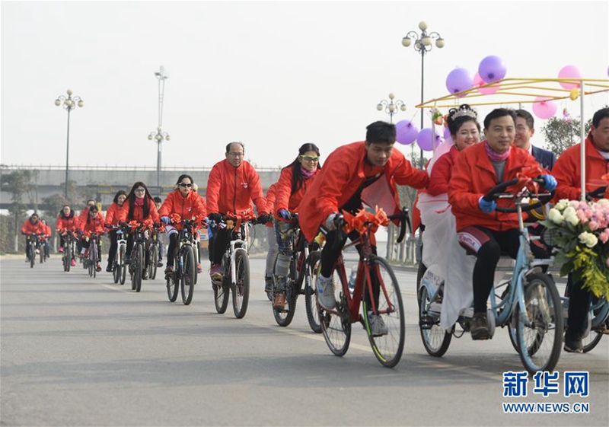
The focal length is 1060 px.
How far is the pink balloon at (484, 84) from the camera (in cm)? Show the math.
Opposite edges: (474, 77), (496, 92)
Physical size: about 32.9 cm
Apparent size = sqrt((496 - 474)^2 + (92 - 77)^2) = 27 px
Depth = focal length * physical size / apparent size = 1060 * 32.9 / 27 = 1291.6 cm
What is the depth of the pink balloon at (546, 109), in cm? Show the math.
Opposite edges: (532, 108), (557, 108)
Physical size: about 32.2 cm
Apparent size = 557 - 532 = 25 px
Depth = focal length * physical size / apparent size = 1060 * 32.2 / 25 = 1365.3 cm
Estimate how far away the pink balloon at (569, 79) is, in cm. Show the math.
Opposite edges: (569, 64), (569, 90)
Physical size: about 29.6 cm
Apparent size = 90 - 64 = 26 px
Depth = focal length * physical size / apparent size = 1060 * 29.6 / 26 = 1206.8 cm
